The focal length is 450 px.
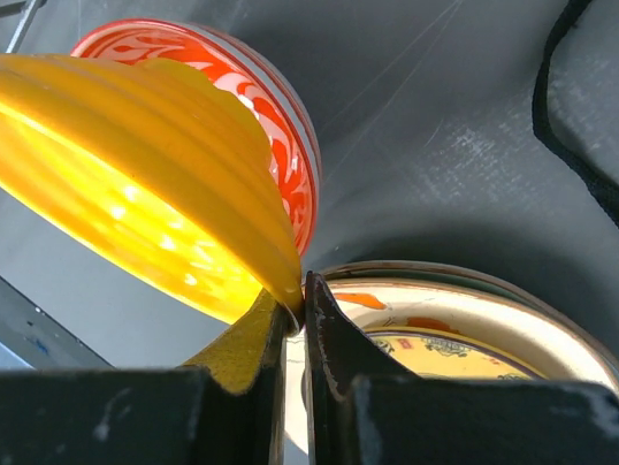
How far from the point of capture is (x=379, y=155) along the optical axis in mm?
204

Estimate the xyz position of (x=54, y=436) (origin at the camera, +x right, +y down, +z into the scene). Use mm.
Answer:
(-18, 14, 31)

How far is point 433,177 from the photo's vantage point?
0.200 metres

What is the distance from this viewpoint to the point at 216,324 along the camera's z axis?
1.075ft

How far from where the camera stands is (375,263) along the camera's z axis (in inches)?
8.24

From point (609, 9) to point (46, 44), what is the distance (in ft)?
0.851

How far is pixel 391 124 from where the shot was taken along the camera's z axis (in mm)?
193

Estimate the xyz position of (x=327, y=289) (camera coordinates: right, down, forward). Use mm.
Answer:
(5, 16, 128)

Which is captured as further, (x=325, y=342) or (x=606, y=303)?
(x=606, y=303)

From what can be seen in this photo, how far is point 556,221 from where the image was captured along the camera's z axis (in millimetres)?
190

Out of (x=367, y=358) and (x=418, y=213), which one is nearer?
(x=367, y=358)

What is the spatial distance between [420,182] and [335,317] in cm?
11.5

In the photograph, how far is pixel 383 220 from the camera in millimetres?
223

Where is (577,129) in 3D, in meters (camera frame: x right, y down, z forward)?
(0.100, -0.038, 0.166)

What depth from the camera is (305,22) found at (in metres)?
0.182

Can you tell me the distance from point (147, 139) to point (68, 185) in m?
0.087

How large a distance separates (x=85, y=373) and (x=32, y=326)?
0.493 meters

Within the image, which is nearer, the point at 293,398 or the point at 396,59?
the point at 293,398

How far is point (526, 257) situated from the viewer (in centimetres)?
20.5

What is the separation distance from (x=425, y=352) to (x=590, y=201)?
0.339 feet

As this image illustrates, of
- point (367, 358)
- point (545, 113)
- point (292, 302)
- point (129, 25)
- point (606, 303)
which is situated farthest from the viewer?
point (606, 303)

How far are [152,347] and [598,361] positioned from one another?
1.070 feet

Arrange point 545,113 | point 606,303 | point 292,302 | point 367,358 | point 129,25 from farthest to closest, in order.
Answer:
1. point 606,303
2. point 545,113
3. point 129,25
4. point 292,302
5. point 367,358
